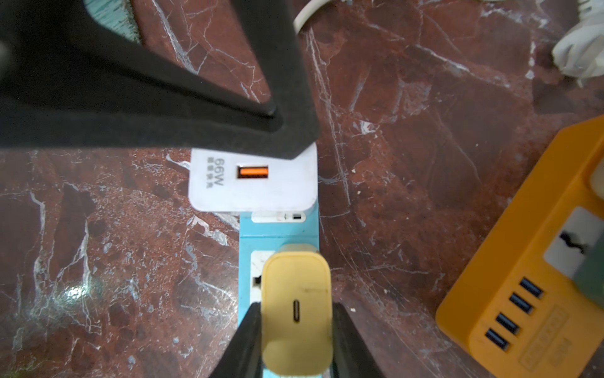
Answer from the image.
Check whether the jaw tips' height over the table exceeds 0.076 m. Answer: No
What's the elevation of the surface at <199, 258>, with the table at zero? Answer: 0.000 m
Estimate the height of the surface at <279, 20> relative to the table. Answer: 0.125 m
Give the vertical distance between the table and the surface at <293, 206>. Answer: 0.080 m
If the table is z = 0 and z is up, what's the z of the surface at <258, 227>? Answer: 0.036 m
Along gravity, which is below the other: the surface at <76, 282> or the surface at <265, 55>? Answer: The surface at <76, 282>
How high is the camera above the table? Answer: 0.160 m
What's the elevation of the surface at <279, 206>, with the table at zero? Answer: 0.081 m
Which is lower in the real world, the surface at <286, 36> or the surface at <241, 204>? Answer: The surface at <241, 204>
